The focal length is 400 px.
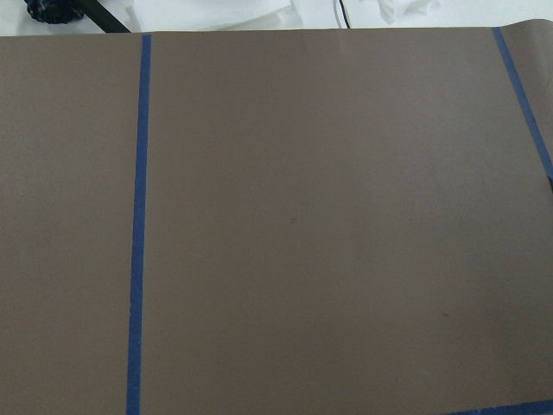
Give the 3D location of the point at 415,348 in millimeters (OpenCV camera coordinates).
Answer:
(115, 115, 333)

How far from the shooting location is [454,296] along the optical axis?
35.1 centimetres

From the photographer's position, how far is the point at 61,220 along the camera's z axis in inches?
13.82

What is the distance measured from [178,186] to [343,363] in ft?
0.690

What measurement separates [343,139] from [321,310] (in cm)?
16.9

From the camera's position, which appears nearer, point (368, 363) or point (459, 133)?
point (368, 363)

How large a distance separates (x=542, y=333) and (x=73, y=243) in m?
0.411

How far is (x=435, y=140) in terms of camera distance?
0.408 m

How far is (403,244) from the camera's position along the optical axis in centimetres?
36.6

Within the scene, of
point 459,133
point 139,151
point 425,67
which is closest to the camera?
point 139,151

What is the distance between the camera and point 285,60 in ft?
1.410

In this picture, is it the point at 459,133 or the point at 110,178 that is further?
the point at 459,133

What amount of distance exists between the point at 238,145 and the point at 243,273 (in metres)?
0.125

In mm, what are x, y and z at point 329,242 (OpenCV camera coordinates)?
(47, 29, 361)

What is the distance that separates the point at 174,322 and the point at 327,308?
12.7cm

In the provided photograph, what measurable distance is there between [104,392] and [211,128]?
9.66 inches

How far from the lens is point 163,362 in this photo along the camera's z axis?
0.316 metres

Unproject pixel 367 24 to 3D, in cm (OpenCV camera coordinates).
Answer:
(13.4, -27.3, 59.2)

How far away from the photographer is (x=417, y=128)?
0.412 m

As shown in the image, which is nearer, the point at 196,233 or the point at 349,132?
the point at 196,233

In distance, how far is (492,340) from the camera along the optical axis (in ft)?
1.115

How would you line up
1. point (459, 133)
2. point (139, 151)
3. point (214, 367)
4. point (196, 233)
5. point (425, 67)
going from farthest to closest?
point (425, 67) > point (459, 133) > point (139, 151) > point (196, 233) > point (214, 367)

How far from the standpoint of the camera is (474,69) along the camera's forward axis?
444 millimetres
